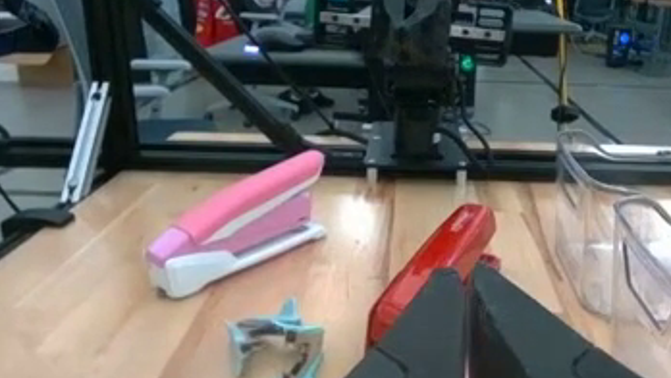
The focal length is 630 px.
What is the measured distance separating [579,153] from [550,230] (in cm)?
24.5

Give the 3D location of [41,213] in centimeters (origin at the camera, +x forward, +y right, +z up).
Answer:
(65.7, -28.8, -2.4)

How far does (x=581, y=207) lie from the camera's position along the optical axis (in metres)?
0.456

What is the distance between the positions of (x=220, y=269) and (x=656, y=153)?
0.602m

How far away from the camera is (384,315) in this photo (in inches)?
15.45

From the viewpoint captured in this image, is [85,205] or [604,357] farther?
[85,205]

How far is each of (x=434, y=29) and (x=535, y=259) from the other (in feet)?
0.730

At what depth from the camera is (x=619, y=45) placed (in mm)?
5153

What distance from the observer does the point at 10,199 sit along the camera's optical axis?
73.6 cm

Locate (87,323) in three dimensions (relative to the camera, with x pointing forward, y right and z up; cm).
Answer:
(47.1, -17.5, -9.6)

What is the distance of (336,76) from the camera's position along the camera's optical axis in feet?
4.224

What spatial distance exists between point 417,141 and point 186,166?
0.940 ft

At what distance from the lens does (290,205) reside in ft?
1.837

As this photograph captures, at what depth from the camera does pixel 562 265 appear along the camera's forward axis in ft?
1.745

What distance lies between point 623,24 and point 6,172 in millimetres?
5308

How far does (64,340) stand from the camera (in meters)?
0.450

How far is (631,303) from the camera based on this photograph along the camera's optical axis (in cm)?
35.4

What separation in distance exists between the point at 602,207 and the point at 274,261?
11.00 inches

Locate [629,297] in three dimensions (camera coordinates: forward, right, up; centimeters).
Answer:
(35.6, 17.6, -6.5)

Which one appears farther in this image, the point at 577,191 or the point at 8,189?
the point at 8,189

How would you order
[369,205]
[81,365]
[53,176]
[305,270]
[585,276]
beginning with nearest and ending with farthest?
1. [81,365]
2. [585,276]
3. [305,270]
4. [369,205]
5. [53,176]

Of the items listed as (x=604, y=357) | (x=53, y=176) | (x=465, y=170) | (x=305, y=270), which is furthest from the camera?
(x=53, y=176)

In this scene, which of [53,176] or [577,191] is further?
[53,176]
